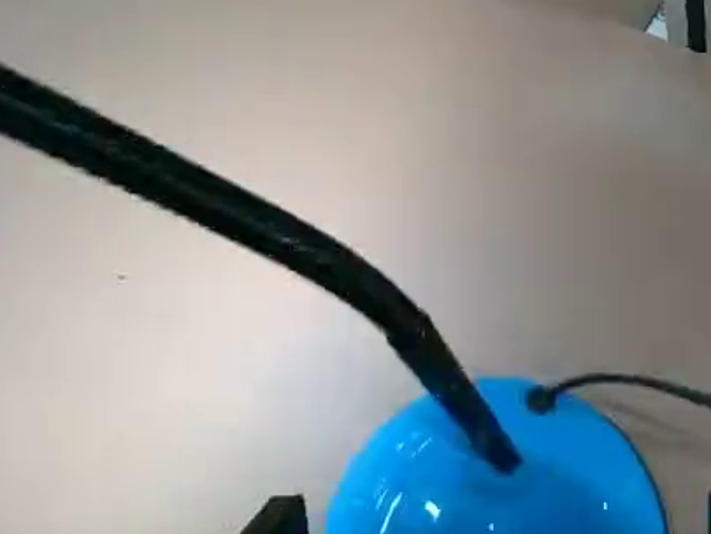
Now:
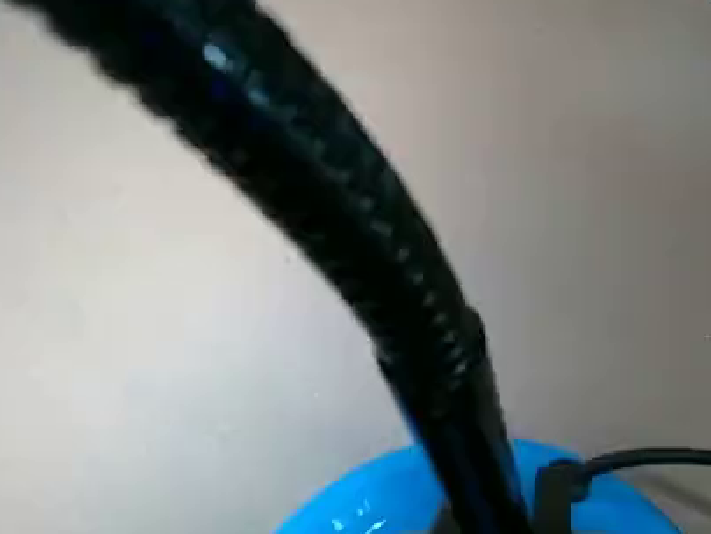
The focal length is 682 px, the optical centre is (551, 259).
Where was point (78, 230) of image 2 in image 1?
[186, 252]
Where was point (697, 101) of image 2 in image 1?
[635, 118]
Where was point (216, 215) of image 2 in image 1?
hidden
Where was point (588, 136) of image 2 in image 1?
[554, 152]
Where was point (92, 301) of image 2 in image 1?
[205, 303]
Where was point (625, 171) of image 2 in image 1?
[581, 178]
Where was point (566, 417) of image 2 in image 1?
[540, 361]
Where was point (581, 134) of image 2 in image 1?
[548, 151]
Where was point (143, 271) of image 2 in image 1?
[237, 279]
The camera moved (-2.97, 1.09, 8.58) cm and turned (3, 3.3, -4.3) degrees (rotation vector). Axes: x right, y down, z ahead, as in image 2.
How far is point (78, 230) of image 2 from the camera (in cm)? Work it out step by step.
Same point in image 1: (186, 252)
Lens distortion: small
Without the rotation = (186, 252) rotated by (-3, -3.3, 4.3) degrees = (134, 258)
Shift in x = 134 − 78 = 56 px
Pixels from centre = 134 − 551 = -417 px
Depth = (focal length × move right − pixels from centre × move ahead) ÷ shift = (682 × (-2.97) − (-417) × 8.58) ÷ 56 = (-2025.54 − (-3577.86)) ÷ 56 = 1552.32 ÷ 56 = 27.7 cm
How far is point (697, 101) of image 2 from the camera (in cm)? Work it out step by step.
Same point in image 1: (635, 118)
Lens distortion: small
Without the rotation = (635, 118) rotated by (-3, -3.3, 4.3) degrees = (604, 161)
Shift in x = 604 − 697 = -93 px
Pixels from centre = 604 − 551 = 53 px
Depth = (focal length × move right − pixels from centre × move ahead) ÷ shift = (682 × (-2.97) − 53 × 8.58) ÷ (-93) = (-2025.54 − 454.74) ÷ (-93) = -2480.28 ÷ (-93) = 26.7 cm
